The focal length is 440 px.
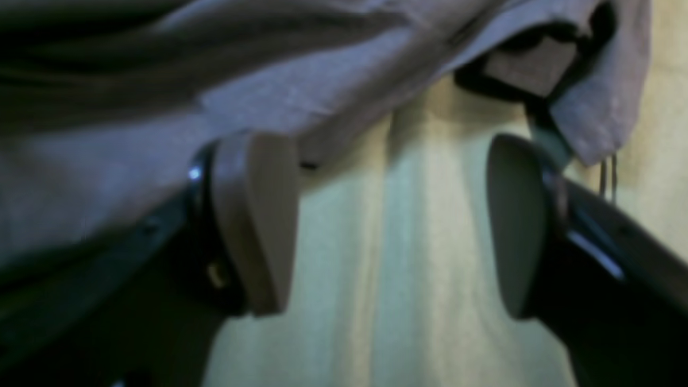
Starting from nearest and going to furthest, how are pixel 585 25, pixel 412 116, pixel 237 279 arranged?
pixel 237 279, pixel 585 25, pixel 412 116

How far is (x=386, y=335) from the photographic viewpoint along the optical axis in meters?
0.21

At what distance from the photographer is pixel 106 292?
0.07 m

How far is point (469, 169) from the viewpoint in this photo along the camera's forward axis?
9.12 inches

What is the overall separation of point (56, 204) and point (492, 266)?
0.722 feet

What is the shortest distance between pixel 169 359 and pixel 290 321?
5.55 inches

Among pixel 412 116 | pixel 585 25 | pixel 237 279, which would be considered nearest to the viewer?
pixel 237 279

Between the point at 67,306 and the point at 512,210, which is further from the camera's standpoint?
the point at 512,210

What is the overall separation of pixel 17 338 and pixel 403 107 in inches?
8.21

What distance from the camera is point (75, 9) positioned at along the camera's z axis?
221 mm

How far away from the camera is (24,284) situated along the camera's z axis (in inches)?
8.91

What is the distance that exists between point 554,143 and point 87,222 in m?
0.25

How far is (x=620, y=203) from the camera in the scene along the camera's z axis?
0.22 m

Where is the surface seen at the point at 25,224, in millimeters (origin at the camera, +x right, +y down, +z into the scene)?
(-153, 15, 227)

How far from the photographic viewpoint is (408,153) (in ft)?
0.77

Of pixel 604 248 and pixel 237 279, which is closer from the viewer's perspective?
pixel 604 248

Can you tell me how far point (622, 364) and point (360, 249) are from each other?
16.2 centimetres

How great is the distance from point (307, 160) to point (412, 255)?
74mm

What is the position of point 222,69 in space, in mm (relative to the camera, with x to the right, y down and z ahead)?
(-62, -64, 235)

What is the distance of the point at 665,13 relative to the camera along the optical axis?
252 millimetres

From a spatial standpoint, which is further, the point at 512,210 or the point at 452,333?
the point at 452,333

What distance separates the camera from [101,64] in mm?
236

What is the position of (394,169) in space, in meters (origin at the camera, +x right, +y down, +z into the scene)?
(0.028, -0.013, 0.233)
